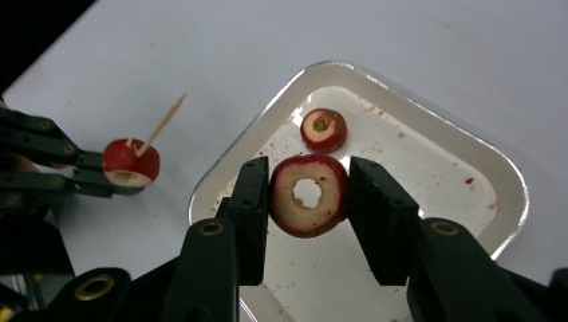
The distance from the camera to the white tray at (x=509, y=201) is 13.9 cm.
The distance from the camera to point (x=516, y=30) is 17.6 cm.
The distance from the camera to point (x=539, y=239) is 14.0 cm.
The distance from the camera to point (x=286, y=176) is 8.5 cm.
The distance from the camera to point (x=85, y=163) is 18.8 cm.
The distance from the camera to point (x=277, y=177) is 8.6 cm.
